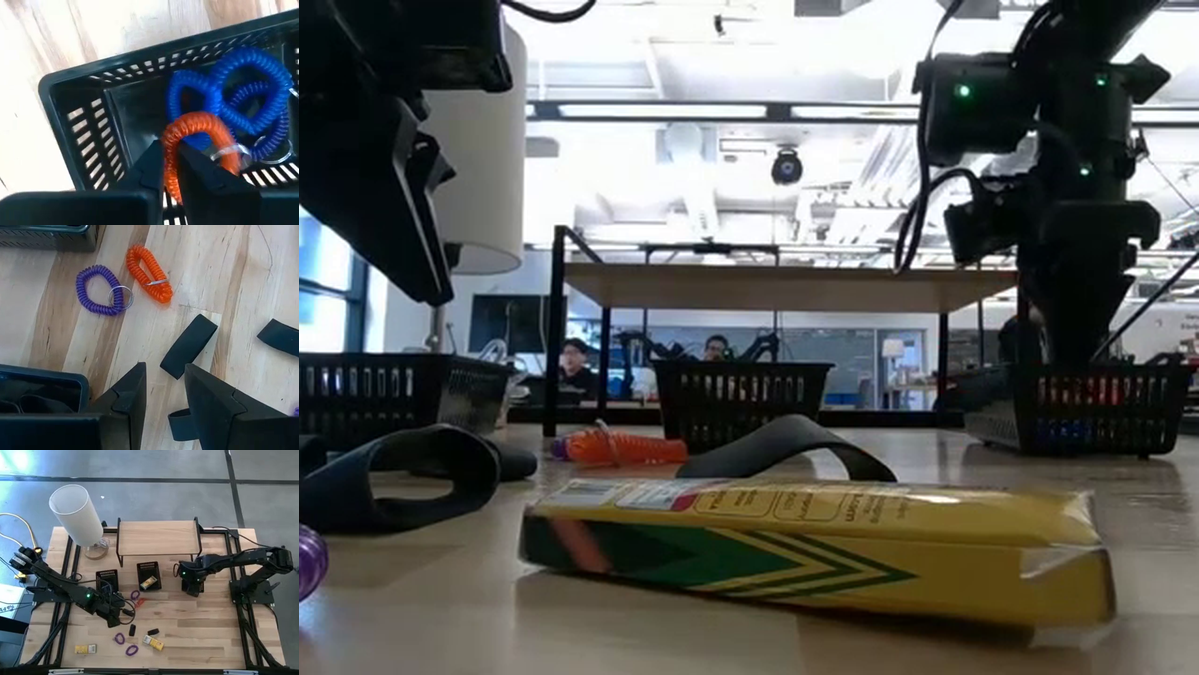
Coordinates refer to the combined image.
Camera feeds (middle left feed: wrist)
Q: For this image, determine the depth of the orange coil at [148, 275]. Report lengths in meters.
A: ~0.194 m
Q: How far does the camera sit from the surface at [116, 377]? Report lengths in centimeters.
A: ~18.4 cm
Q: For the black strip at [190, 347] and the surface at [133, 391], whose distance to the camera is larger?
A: the black strip at [190, 347]
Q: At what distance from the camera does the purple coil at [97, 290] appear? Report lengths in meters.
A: ~0.196 m
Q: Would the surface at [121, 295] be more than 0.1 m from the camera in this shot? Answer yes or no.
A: yes
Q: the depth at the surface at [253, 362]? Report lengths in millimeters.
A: ~177 mm
